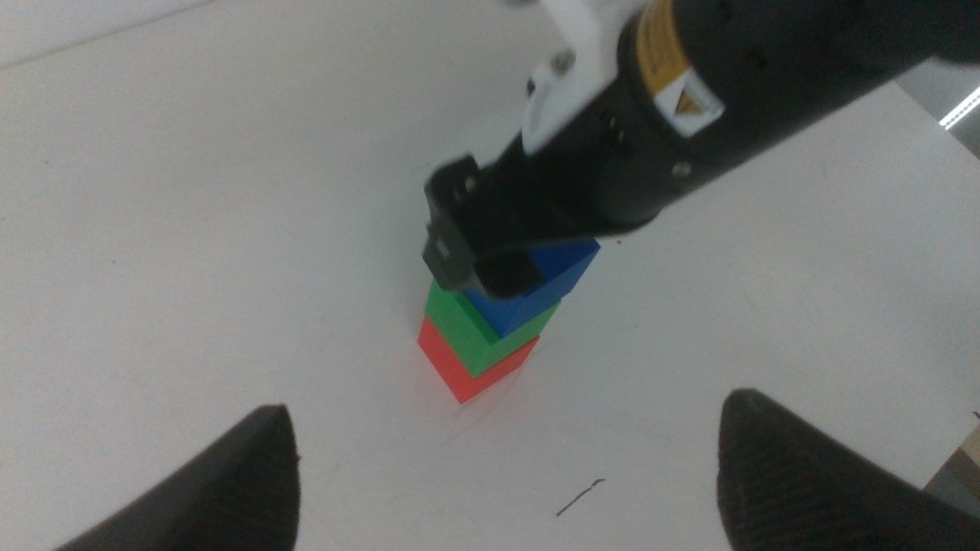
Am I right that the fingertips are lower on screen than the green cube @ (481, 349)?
yes

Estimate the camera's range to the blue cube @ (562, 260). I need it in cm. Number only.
31.5

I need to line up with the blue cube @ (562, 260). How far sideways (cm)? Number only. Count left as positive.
-3.0

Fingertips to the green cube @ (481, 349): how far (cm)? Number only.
24.3

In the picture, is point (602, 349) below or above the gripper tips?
above

